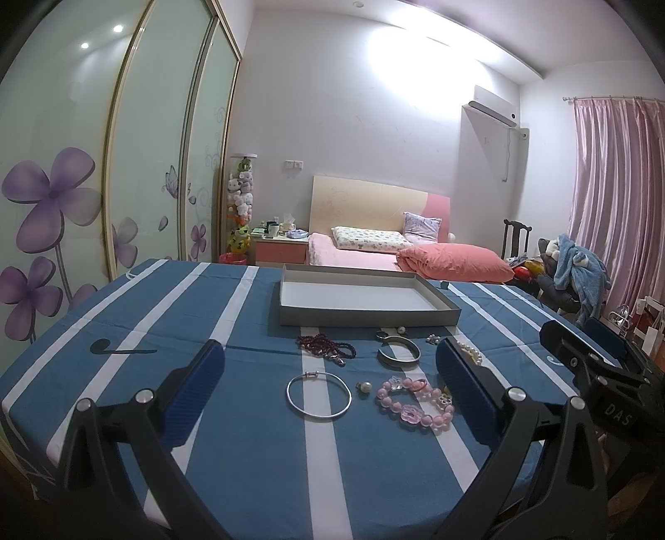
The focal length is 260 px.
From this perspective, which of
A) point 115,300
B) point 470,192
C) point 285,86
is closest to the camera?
point 115,300

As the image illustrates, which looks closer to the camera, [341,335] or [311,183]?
[341,335]

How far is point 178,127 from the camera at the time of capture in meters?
1.167

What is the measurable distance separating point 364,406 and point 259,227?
2326mm

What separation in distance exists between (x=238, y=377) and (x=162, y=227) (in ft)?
4.415

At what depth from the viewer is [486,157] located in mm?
2439

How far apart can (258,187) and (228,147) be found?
1.662 feet

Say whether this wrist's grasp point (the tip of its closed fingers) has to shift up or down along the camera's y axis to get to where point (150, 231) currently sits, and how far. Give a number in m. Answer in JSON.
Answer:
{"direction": "up", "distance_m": 0.243}

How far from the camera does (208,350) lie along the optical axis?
96mm

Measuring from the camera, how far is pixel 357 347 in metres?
0.353

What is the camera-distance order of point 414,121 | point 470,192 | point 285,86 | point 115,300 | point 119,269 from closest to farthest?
point 115,300, point 119,269, point 285,86, point 414,121, point 470,192

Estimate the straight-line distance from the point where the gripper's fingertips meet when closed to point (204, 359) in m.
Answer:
0.065

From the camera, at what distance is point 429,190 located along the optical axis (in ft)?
8.154

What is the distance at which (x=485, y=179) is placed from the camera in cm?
252.3

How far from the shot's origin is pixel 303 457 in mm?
178

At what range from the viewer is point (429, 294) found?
1.776 ft

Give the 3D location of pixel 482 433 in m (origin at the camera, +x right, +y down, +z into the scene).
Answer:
(0.050, 0.054, 0.061)

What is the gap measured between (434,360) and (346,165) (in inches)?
90.03

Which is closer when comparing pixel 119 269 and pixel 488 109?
pixel 119 269

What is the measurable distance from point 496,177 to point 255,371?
3358 mm

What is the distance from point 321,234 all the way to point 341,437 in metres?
2.265

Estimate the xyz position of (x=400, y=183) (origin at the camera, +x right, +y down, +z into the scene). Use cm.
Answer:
(70.1, -88.8, 243.1)

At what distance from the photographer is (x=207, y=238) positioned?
78.78 inches

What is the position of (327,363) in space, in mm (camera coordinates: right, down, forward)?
(-6, 118, 313)

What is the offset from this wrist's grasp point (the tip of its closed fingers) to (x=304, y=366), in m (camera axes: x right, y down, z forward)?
(-0.034, 0.084, 0.168)

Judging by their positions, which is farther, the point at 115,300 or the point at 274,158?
the point at 274,158

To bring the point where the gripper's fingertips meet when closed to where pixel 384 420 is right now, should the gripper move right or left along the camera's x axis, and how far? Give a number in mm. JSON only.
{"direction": "right", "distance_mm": 55}
